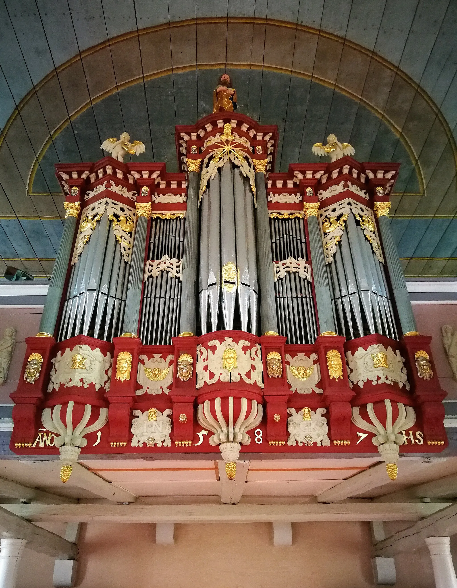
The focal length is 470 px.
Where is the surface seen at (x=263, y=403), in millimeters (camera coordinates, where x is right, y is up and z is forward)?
(327, -1010, 4352)

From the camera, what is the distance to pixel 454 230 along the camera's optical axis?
984 centimetres

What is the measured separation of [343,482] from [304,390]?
1977 millimetres

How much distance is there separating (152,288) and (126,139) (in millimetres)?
2482

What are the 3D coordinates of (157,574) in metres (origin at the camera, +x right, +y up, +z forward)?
(-1.06, -4.19, 7.04)

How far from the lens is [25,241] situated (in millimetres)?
9852

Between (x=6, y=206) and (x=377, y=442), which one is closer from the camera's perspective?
(x=377, y=442)

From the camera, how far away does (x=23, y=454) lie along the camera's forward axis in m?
4.24

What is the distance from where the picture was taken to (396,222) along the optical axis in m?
9.75

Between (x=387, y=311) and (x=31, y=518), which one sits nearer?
(x=387, y=311)

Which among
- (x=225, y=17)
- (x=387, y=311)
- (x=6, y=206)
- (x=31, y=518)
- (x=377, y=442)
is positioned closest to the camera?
(x=377, y=442)

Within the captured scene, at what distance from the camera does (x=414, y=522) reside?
713cm

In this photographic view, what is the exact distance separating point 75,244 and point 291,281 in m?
2.63

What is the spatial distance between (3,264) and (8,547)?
248 inches

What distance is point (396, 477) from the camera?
209 inches

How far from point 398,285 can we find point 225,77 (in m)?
4.21

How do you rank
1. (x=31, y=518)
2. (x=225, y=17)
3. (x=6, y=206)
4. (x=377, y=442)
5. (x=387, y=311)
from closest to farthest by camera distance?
(x=377, y=442)
(x=387, y=311)
(x=31, y=518)
(x=225, y=17)
(x=6, y=206)

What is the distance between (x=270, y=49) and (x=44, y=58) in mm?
3727

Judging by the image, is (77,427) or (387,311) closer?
(77,427)

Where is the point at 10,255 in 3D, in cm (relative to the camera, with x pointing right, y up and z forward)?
(-465, 82, 1005)

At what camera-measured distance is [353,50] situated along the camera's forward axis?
7.93 meters

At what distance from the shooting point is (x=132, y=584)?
22.9ft

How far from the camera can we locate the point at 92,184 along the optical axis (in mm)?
6172
